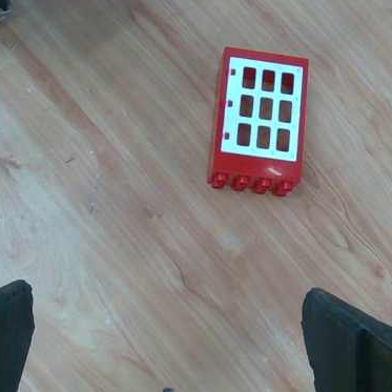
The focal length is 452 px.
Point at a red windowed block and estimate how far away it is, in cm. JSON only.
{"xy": [258, 118], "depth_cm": 32.1}
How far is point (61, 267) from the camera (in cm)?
32.7
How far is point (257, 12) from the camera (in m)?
0.37
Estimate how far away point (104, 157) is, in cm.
34.1
